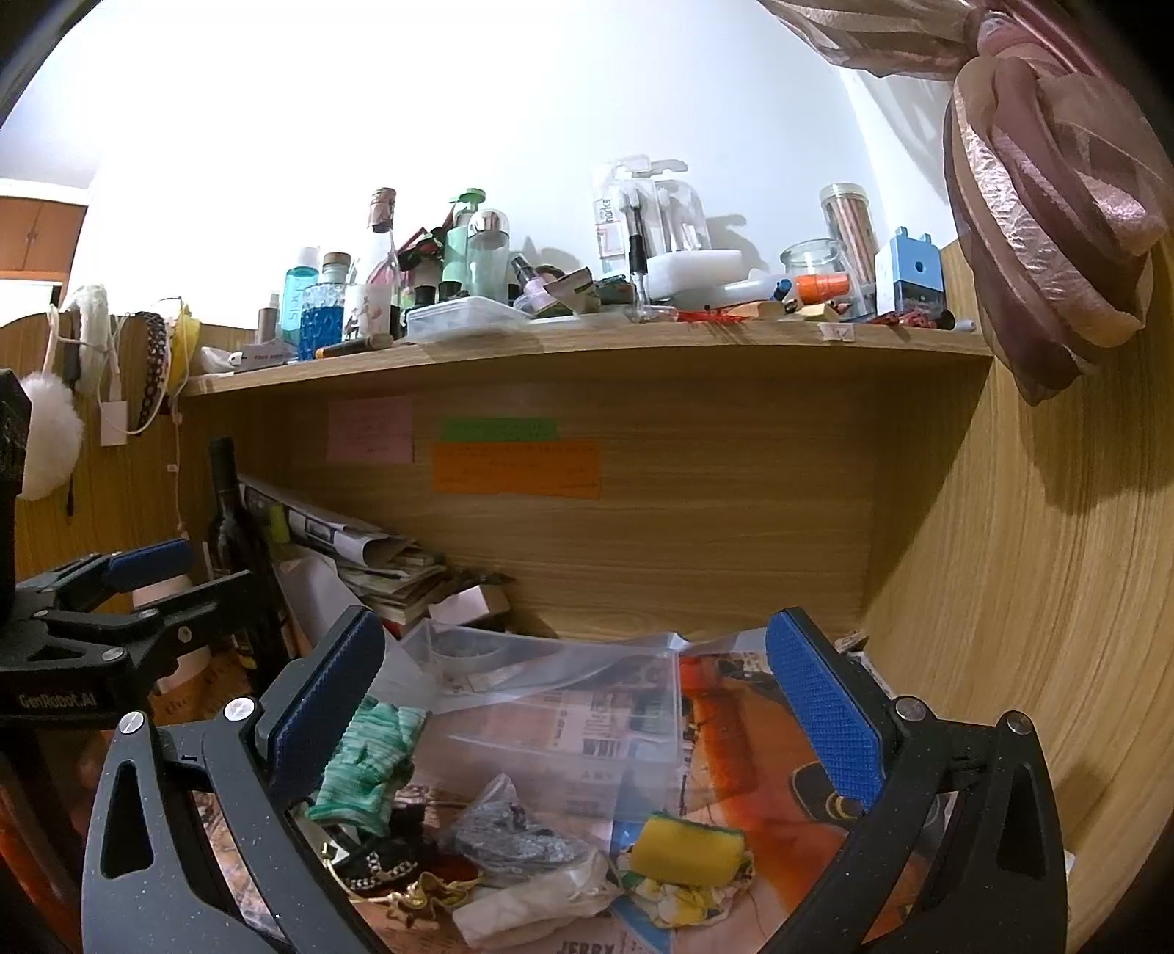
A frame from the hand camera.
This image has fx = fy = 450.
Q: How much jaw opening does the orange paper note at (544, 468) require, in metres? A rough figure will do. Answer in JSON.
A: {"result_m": 0.06}
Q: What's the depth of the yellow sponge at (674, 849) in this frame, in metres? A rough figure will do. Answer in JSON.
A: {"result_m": 0.19}
